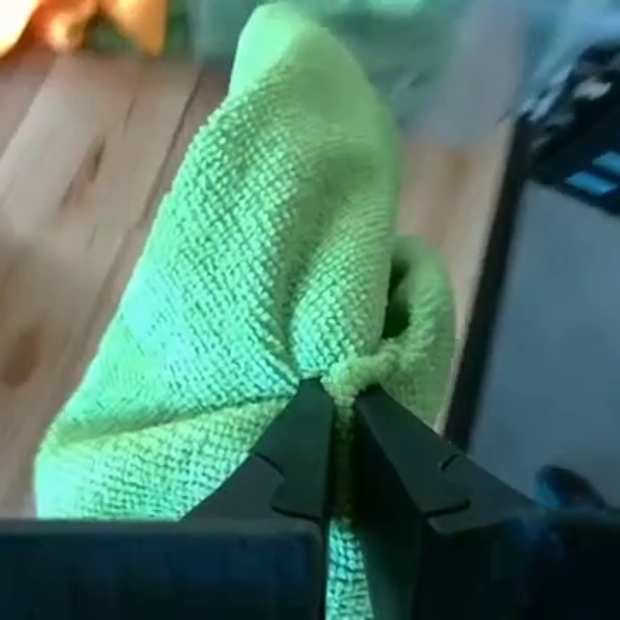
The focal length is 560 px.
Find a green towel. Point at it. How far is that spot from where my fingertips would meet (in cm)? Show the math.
Where the fingertips would meet: pixel (341, 412), depth ≈ 11.0 cm
Green towel: pixel (283, 295), depth ≈ 11.0 cm
Forward = object depth − fingertip depth = 11.0 − 11.0 = 0.0 cm
Right of the fingertips ≈ -1.1 cm
Down from the fingertips ≈ -2.3 cm
Distance = √(forward² + right² + down²) = √(0.0² + (-1.1)² + (-2.3)²) = 2.5 cm
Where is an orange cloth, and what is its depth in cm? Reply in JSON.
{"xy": [142, 26], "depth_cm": 34.5}
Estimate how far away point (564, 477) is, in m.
1.26
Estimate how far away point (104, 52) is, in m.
0.37
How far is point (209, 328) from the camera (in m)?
0.11
